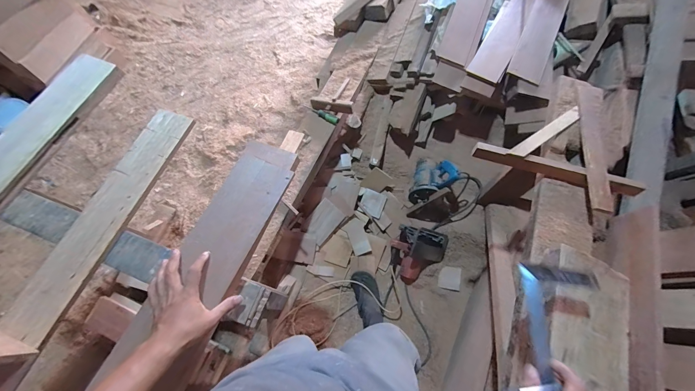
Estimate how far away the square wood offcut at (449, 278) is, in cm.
135.9
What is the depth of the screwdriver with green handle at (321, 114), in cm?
129.9
